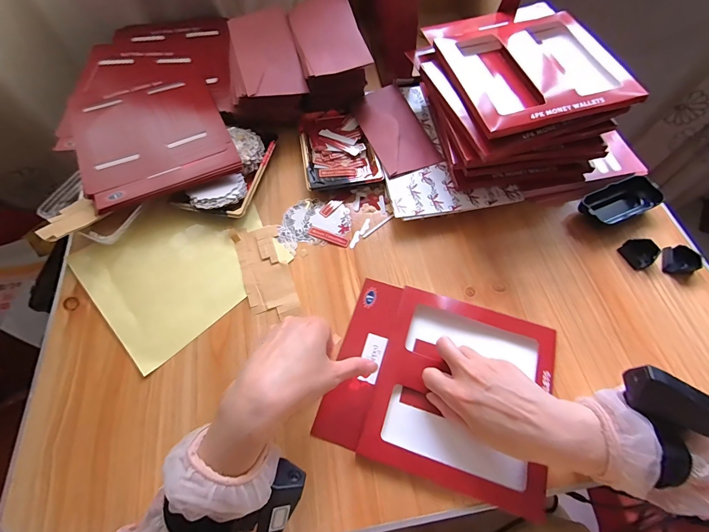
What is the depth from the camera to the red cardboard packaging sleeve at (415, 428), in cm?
37.7
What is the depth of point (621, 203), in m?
0.458
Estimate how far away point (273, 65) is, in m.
0.513
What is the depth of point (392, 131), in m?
0.529
